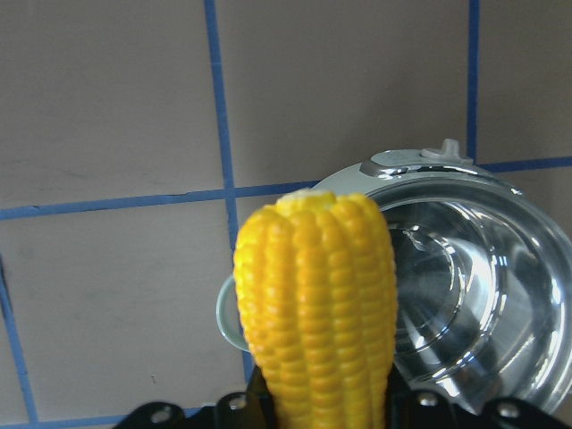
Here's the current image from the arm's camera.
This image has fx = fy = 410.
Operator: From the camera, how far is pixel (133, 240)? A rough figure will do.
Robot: The depth is 390 mm.
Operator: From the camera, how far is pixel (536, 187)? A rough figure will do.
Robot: The depth is 411 mm.
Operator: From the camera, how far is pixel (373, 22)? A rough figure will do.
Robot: The depth is 366 mm.
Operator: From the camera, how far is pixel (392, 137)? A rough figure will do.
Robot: The depth is 389 mm.
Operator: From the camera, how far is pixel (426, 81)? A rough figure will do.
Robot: The depth is 381 mm.
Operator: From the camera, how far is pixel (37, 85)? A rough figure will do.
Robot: The depth is 355 mm.
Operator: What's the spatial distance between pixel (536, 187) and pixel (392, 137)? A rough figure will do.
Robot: I'd say 157 mm.
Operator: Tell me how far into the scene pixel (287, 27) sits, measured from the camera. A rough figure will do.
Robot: Around 362 mm.
